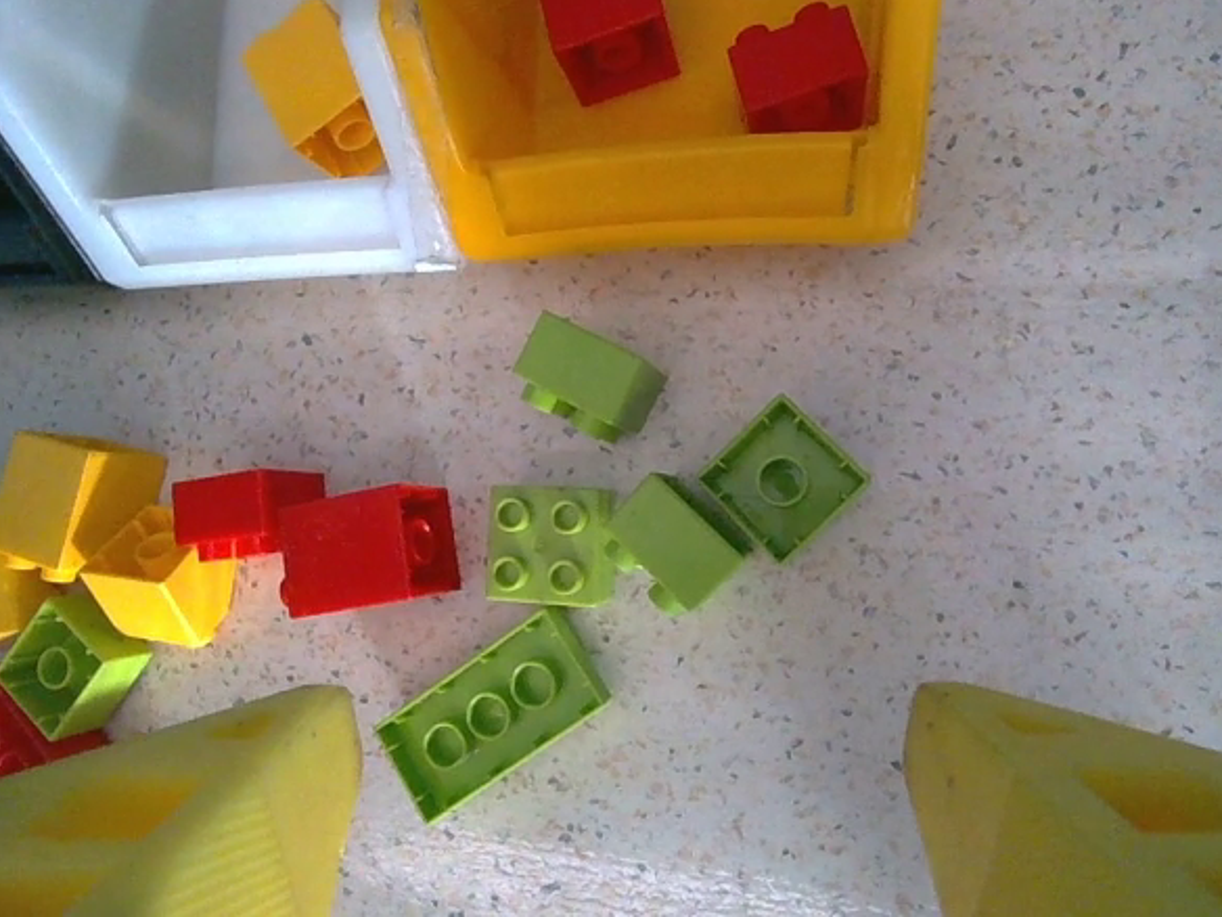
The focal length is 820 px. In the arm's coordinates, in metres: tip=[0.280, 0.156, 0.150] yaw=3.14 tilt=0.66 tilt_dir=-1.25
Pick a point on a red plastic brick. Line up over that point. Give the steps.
Red plastic brick: at (360, 549)
Where the gripper would land: (748, 624)
Gap right in the picture ≈ -0.101 m
Gap up in the picture ≈ 0.022 m
Picture right, in the arm's axes = (cos(yaw), sin(yaw)) = (cos(3.14), sin(3.14)) = (-1.000, 0.002)
Picture up, in the arm's axes = (-sin(yaw), cos(yaw)) = (-0.002, -1.000)
Move = gap right × picture right + gap up × picture up = -0.101 × (-1.000, 0.002) + 0.022 × (-0.002, -1.000) = (0.101, -0.022) m
Target = tip + move = (0.280, 0.156) + (0.101, -0.022) = (0.381, 0.134) m
Length of the move = √(0.101² + (-0.022)²) = 0.103 m
Lined up already (within 0.02 m)? 0.103 ≥ 0.02, so no
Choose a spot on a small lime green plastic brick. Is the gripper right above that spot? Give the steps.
Small lime green plastic brick: at (589, 382)
Where the gripper would land: (748, 624)
Gap right in the picture ≈ -0.036 m
Gap up in the picture ≈ 0.064 m
Picture right, in the arm's axes = (cos(yaw), sin(yaw)) = (cos(3.14), sin(3.14)) = (-1.000, 0.002)
Picture up, in the arm's axes = (-sin(yaw), cos(yaw)) = (-0.002, -1.000)
Move = gap right × picture right + gap up × picture up = -0.036 × (-1.000, 0.002) + 0.064 × (-0.002, -1.000) = (0.036, -0.064) m
Target = tip + move = (0.280, 0.156) + (0.036, -0.064) = (0.316, 0.092) m
Length of the move = √(0.036² + (-0.064)²) = 0.073 m
Lined up (within 0.02 m)? 0.073 ≥ 0.02, so no
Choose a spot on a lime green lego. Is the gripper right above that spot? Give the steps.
Lime green lego: at (528, 687)
Where the gripper would land: (748, 624)
Gap right in the picture ≈ -0.061 m
Gap up in the picture ≈ -0.017 m
Picture right, in the arm's axes = (cos(yaw), sin(yaw)) = (cos(3.14), sin(3.14)) = (-1.000, 0.002)
Picture up, in the arm's axes = (-sin(yaw), cos(yaw)) = (-0.002, -1.000)
Move = gap right × picture right + gap up × picture up = -0.061 × (-1.000, 0.002) + (-0.017) × (-0.002, -1.000) = (0.061, 0.017) m
Target = tip + move = (0.280, 0.156) + (0.061, 0.017) = (0.341, 0.173) m
Length of the move = √(0.061² + 0.017²) = 0.063 m
Lined up (within 0.02 m)? 0.063 ≥ 0.02, so no
